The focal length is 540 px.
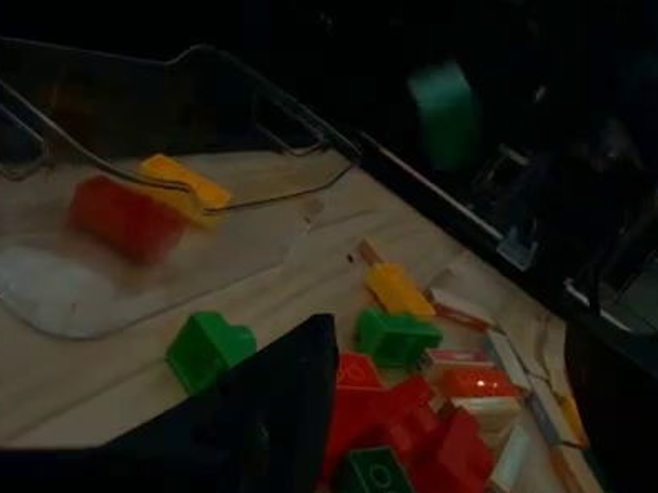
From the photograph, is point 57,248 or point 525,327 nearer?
point 57,248

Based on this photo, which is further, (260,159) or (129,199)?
(260,159)

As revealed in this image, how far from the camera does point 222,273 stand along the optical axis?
0.416m

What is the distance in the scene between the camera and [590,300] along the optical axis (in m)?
0.759

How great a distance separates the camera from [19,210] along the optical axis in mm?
368

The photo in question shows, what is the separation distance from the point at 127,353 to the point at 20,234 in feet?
0.347

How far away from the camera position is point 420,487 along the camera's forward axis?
318 millimetres

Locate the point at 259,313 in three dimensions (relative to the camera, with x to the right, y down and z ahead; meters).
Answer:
(-0.049, 0.049, 0.405)

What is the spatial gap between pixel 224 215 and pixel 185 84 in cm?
22.1

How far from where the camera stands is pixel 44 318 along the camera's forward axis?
12.07 inches

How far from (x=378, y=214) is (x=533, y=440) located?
0.366 m

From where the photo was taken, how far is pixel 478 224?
868 mm

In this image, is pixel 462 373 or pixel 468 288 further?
pixel 468 288

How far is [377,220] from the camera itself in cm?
69.4

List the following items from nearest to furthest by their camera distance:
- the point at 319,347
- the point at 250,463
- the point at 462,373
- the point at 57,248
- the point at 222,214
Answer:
the point at 250,463
the point at 319,347
the point at 222,214
the point at 57,248
the point at 462,373

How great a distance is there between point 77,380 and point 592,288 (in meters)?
0.698

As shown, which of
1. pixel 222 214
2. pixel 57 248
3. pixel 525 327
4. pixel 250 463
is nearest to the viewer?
pixel 250 463

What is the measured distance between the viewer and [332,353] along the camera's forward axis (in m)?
0.101

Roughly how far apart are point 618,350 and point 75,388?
0.877 ft

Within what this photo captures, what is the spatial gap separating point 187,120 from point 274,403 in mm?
492

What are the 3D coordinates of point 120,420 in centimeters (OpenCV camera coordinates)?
(-10.0, 8.5, 27.8)

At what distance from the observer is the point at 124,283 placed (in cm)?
36.0

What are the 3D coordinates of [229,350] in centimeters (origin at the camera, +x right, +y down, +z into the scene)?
(-5.3, 5.7, 30.5)
